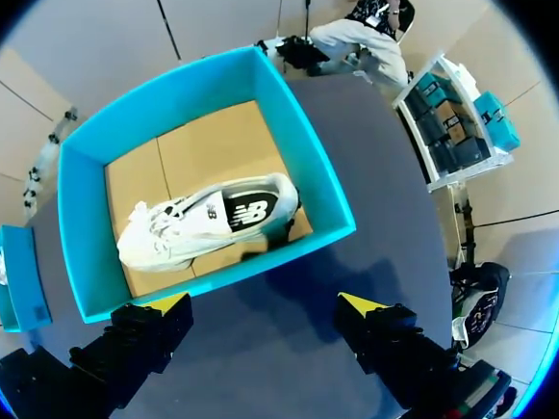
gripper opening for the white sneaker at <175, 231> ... 7.3 centimetres
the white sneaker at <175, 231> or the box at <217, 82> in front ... the white sneaker
